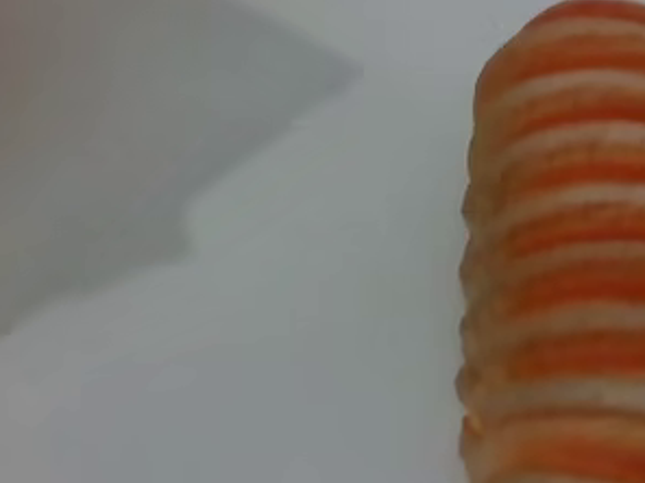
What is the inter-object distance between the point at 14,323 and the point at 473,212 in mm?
110

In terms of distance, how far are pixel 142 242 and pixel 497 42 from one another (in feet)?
0.38

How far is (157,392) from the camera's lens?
297 millimetres

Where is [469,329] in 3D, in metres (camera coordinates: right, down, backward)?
(0.032, 0.019, -0.287)

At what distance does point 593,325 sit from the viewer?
0.27 m

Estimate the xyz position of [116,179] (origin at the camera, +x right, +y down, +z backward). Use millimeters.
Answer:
(-53, -16, -334)

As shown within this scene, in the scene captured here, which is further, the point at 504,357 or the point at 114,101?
the point at 114,101

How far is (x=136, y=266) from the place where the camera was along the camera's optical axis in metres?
0.32

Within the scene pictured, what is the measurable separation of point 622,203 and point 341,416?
76 mm

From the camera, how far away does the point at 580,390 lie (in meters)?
0.26

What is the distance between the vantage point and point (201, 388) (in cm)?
29.8

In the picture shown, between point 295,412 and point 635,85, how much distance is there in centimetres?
10.6

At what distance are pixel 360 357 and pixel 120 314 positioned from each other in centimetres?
5.7

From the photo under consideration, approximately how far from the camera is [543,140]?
30.0 cm

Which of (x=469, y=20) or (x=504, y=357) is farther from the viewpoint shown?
(x=469, y=20)

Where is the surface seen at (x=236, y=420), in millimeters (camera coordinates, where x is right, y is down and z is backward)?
(-19, 40, -294)

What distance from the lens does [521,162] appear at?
30.0 cm

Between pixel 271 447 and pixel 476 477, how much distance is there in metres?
0.05

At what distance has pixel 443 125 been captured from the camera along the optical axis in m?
0.35

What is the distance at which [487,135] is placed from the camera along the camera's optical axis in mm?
311

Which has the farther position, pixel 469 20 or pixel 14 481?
pixel 469 20
